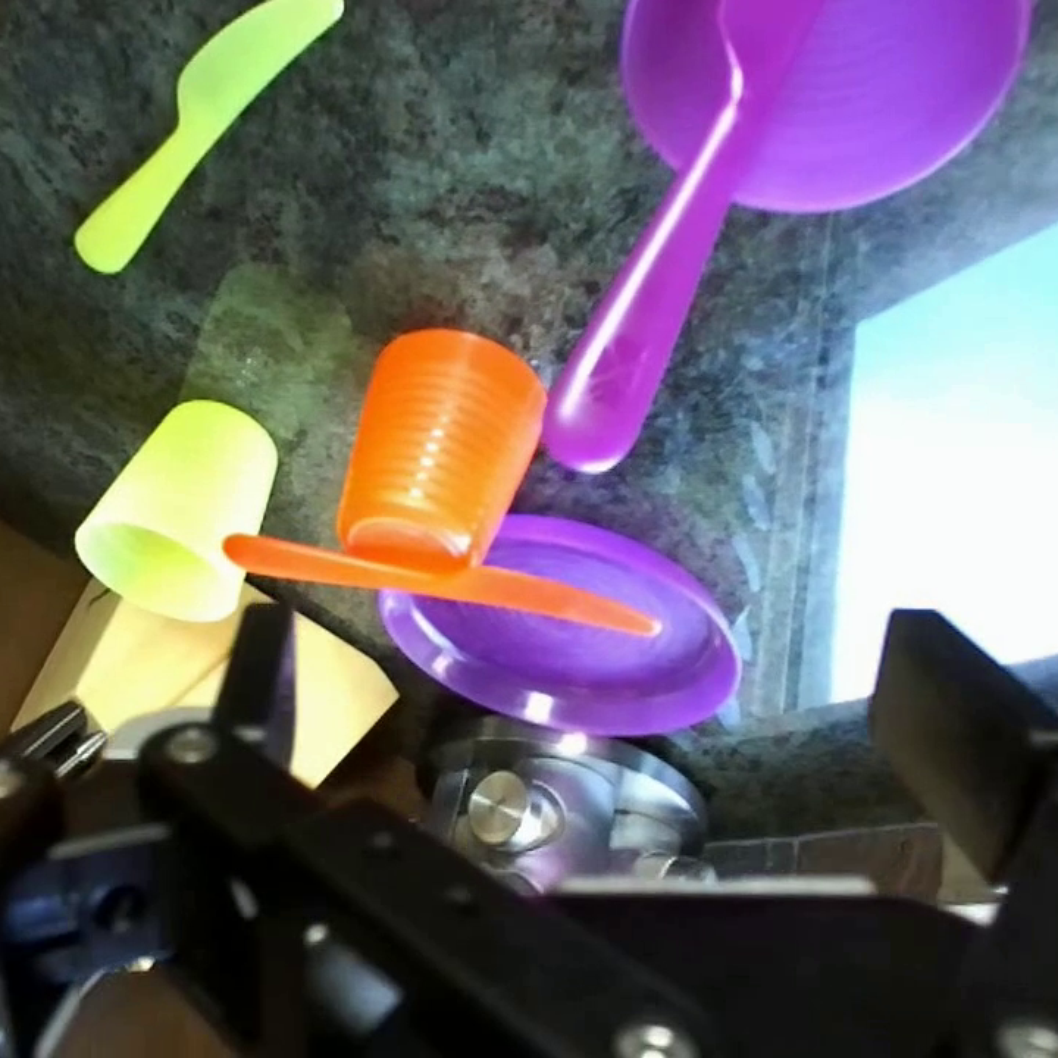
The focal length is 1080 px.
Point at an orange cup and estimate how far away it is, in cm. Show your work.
Pixel: (454, 394)
Opposite edges: (414, 568), (472, 334)
Span in the image = sqrt((472 - 414)**2 + (568 - 334)**2) = 241 px
Actual span ~ 9.5 cm
Distance from the camera = focal length * actual span / span in the image = 1080 * 9.5 / 241 = 42.6 cm
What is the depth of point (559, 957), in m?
0.077
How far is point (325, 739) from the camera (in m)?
0.623
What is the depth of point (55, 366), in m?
0.529
